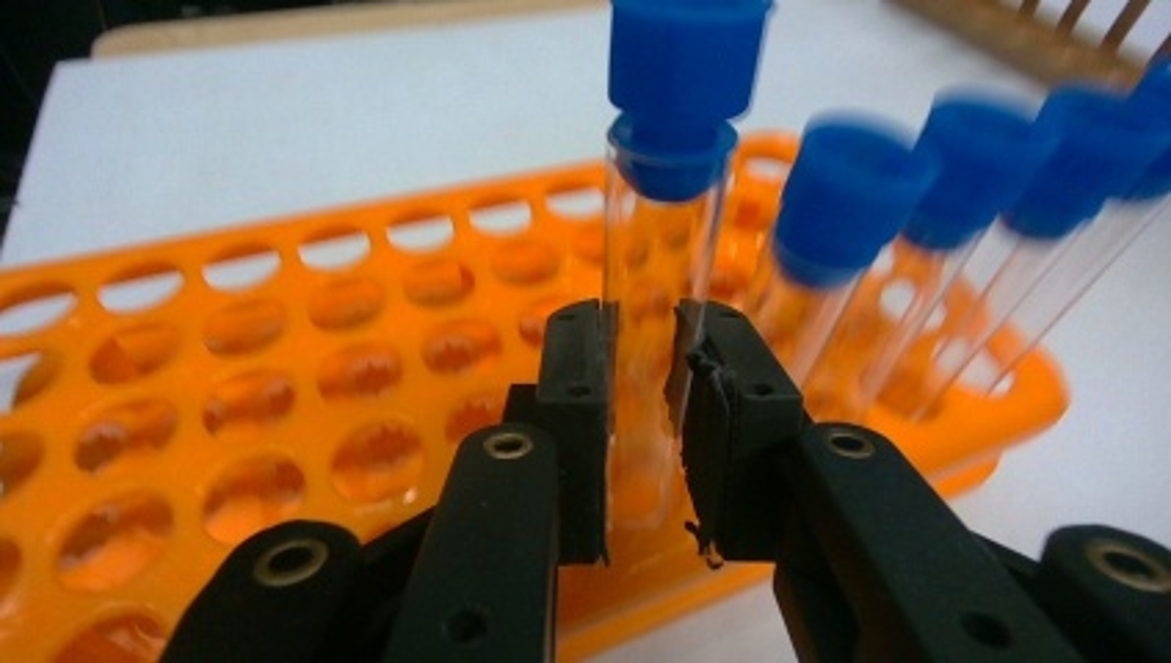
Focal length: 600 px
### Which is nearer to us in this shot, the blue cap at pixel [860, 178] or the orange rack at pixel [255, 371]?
The blue cap is the nearer one.

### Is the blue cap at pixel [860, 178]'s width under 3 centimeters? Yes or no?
Yes.

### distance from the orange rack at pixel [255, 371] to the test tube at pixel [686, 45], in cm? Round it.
roughly 12 centimeters

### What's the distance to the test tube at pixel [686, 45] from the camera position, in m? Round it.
That's 0.05 meters.

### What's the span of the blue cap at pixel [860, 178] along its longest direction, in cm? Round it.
It's about 2 centimeters long.

